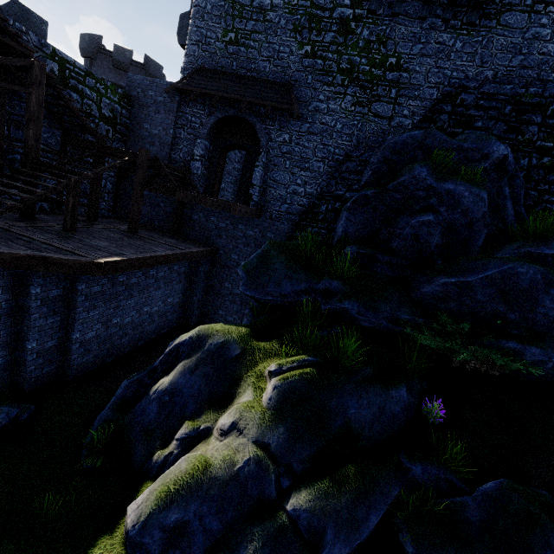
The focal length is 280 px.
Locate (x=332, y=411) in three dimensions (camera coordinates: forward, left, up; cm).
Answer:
(556, -112, -270)

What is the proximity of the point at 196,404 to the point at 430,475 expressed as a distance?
4.85 meters

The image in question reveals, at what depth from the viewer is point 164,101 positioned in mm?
13344

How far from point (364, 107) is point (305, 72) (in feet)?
9.73

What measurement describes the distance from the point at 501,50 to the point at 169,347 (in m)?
15.2

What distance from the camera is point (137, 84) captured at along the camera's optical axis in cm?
1353

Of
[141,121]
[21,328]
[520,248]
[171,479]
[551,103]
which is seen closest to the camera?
[171,479]

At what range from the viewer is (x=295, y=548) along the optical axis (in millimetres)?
4406

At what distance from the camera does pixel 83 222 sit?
37.0 feet

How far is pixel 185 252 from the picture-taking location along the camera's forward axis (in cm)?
1093

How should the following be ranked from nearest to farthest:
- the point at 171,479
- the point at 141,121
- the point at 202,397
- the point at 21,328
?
the point at 171,479 → the point at 202,397 → the point at 21,328 → the point at 141,121

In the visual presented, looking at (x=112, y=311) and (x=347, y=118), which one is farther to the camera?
(x=347, y=118)

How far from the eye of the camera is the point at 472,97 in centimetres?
1035

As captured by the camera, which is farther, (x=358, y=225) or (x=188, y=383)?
(x=358, y=225)

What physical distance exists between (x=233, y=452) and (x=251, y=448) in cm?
35

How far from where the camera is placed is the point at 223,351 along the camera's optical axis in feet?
21.6

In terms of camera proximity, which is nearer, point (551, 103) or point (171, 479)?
point (171, 479)

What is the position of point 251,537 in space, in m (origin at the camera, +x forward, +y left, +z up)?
(4.38, 0.40, -4.12)

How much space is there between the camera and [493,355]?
591 centimetres

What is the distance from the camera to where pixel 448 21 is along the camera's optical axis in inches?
404

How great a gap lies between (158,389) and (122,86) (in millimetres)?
31846

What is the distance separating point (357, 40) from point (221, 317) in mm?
13543

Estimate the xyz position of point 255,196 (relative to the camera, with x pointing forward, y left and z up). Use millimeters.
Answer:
(12852, 984, 3755)
